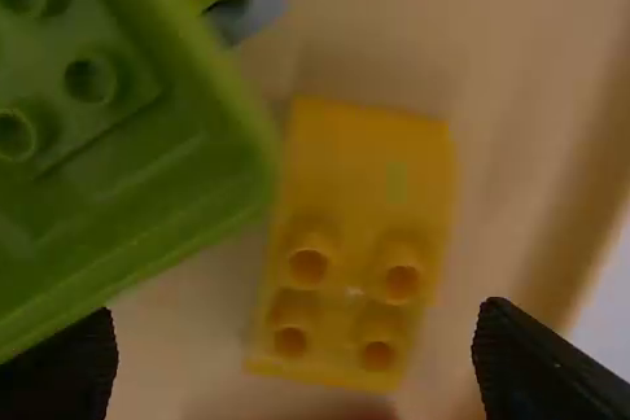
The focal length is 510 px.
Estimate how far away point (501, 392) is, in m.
0.079
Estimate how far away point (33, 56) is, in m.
0.073
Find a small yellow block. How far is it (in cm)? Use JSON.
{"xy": [367, 187], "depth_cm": 9.4}
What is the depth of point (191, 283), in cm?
12.4
